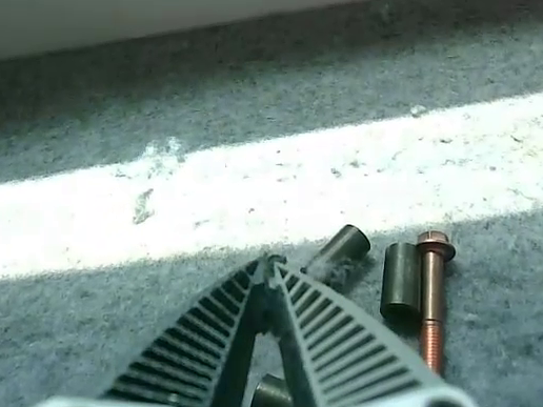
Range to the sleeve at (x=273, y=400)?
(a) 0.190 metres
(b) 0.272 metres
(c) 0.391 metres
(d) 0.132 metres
a
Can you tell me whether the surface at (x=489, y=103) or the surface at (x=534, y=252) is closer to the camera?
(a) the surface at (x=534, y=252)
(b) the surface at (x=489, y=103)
a
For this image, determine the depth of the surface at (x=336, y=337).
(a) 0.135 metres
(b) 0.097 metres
b
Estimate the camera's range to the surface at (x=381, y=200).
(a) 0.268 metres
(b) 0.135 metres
a
